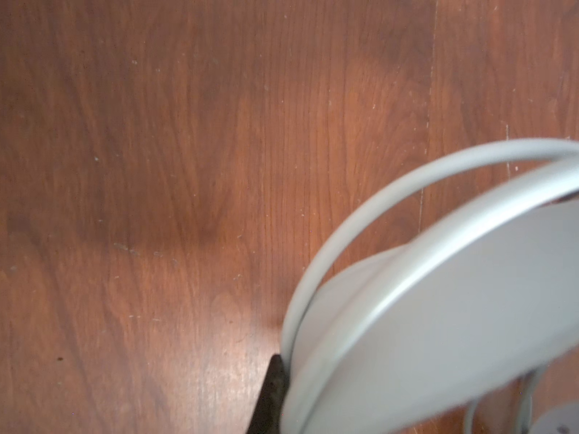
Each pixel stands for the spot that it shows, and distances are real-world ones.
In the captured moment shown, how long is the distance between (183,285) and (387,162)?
160 mm

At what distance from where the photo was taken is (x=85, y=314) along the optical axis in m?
0.127

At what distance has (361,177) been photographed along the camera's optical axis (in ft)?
0.580

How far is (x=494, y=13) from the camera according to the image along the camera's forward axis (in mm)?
212

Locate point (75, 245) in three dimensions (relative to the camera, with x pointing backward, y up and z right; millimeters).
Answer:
(-124, -13, -109)

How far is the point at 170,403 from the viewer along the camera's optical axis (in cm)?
14.2

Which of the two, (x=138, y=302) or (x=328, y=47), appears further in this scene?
(x=328, y=47)

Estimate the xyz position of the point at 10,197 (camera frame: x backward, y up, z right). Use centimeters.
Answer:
(-11.5, 0.9, -13.1)

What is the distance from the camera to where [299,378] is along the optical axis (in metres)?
0.059

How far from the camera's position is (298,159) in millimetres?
161

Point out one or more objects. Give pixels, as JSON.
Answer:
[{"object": "headband", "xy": [476, 300]}]

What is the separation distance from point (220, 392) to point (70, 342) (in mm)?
86

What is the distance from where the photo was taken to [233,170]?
148mm

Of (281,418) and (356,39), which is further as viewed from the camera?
(356,39)

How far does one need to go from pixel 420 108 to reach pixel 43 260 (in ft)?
0.833

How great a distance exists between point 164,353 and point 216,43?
0.169 m

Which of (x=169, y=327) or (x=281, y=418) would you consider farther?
(x=169, y=327)

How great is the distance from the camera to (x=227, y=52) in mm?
144
